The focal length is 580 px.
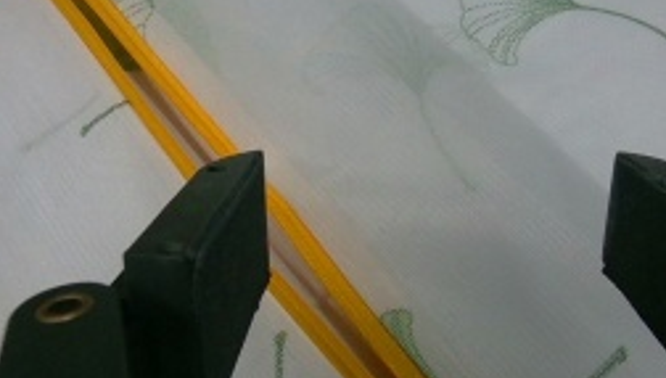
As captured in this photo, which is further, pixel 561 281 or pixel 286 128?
pixel 286 128

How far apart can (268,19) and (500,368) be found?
11.3cm

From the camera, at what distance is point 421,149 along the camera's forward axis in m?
0.15

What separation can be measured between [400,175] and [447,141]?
16 millimetres

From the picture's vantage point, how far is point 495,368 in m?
0.13

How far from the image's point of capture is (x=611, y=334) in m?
0.13

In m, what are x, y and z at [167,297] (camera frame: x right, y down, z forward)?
(-0.018, 0.012, 0.067)

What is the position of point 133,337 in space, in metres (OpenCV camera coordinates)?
(-0.022, 0.017, 0.068)

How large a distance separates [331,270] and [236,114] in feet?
0.17

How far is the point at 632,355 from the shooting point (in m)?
0.12

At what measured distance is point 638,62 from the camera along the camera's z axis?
0.503 ft

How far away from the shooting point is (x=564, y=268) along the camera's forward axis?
0.13m

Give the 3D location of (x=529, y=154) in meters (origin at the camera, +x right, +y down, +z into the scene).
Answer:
(0.051, -0.009, 0.145)

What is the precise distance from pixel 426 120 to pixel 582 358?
0.07 m

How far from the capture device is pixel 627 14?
0.16 meters

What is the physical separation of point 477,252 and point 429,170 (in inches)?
0.95

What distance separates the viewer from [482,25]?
0.16m

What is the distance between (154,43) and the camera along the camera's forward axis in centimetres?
16.8

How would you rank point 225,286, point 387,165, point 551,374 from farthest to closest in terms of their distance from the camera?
point 387,165, point 551,374, point 225,286

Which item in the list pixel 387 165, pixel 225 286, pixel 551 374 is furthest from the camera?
pixel 387 165

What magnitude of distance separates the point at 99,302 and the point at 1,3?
0.15 meters

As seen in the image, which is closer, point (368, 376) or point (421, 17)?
point (368, 376)

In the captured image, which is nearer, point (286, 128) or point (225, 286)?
point (225, 286)
